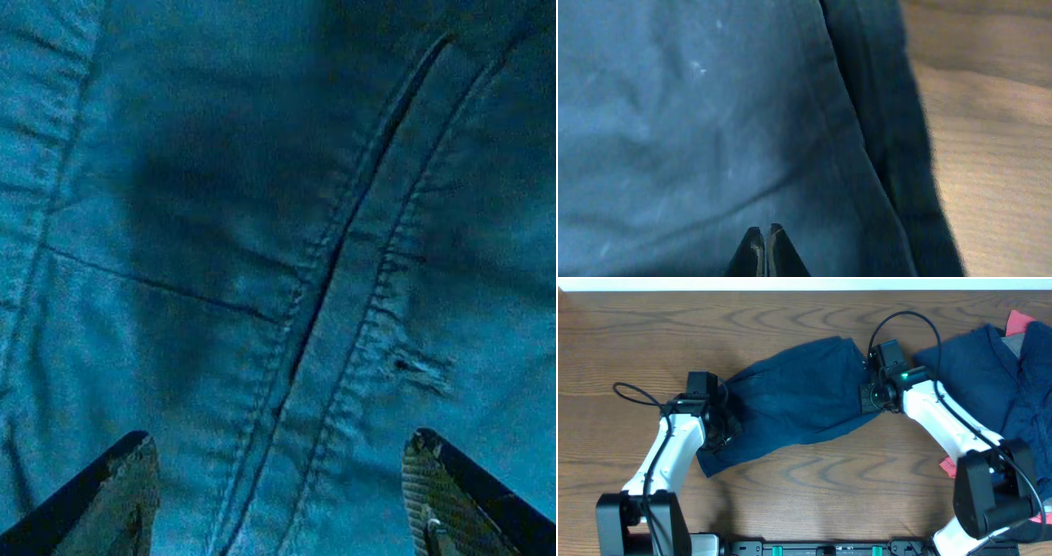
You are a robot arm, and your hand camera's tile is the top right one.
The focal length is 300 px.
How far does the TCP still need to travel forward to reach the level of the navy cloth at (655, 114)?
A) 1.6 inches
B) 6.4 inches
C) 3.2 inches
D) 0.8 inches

C

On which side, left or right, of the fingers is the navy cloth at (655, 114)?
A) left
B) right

A

